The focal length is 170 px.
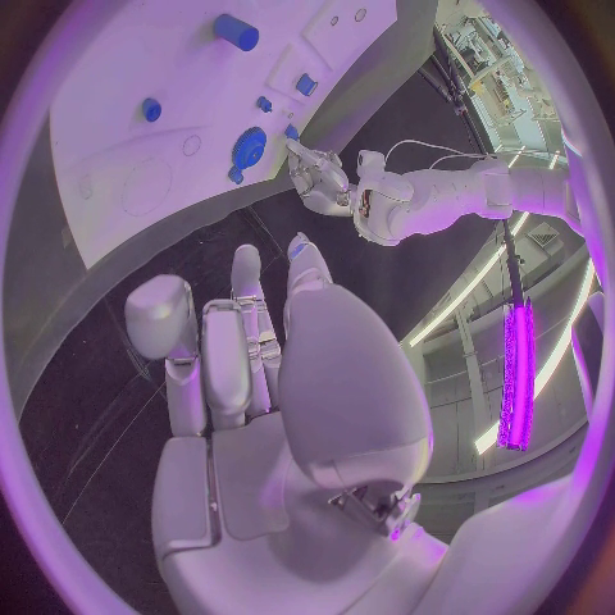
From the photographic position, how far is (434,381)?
2178 mm

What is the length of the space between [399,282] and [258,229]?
916 millimetres

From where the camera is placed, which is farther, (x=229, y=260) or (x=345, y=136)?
(x=229, y=260)

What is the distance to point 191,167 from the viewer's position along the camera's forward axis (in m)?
0.164

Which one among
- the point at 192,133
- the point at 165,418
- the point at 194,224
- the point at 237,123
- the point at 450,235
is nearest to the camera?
the point at 192,133

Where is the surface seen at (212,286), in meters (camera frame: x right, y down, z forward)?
(-0.403, -0.074, 0.711)

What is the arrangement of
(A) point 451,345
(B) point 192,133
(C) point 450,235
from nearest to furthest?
(B) point 192,133 < (C) point 450,235 < (A) point 451,345

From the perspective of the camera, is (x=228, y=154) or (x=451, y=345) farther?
(x=451, y=345)

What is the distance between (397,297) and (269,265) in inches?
33.03

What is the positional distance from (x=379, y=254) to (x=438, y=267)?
462 millimetres

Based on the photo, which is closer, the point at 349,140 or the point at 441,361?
the point at 349,140

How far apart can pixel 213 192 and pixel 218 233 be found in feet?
2.035

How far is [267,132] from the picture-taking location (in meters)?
0.226

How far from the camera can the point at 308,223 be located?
3.167 ft

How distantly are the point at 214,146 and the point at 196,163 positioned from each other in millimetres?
29

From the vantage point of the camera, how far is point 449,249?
2.960 ft

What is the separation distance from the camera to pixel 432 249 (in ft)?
3.031

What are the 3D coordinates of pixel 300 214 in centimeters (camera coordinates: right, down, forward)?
(-0.9, -43.1, 95.2)

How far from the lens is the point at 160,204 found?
0.537 feet

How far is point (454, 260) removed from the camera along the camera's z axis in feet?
3.022

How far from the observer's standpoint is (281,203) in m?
0.934

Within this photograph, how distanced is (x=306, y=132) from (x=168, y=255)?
69.6cm

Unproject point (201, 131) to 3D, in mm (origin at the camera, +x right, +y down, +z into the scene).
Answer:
(-113, -159, 136)
